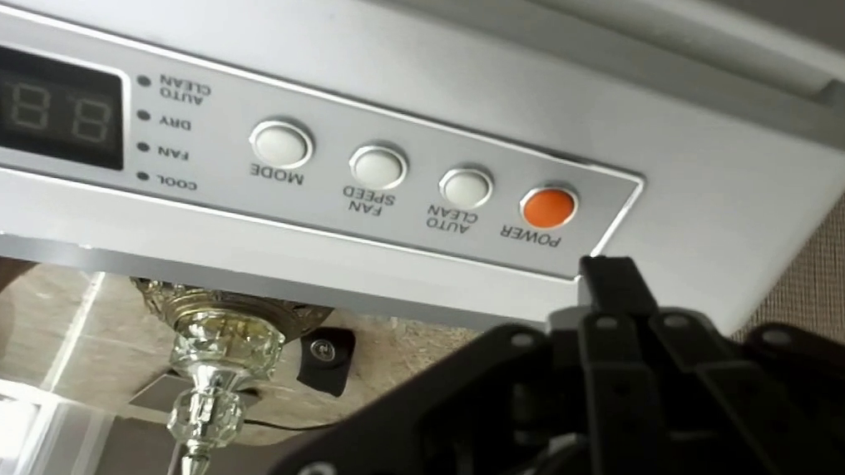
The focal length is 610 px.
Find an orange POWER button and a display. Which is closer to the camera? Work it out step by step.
Orange POWER button: at (548, 209), depth ≈ 18.3 cm
Display: at (48, 108), depth ≈ 14.6 cm
Comparison: 14.6 < 18.3
Answer: display
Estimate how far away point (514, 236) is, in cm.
19.1
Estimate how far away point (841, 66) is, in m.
0.17
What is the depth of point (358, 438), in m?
0.09
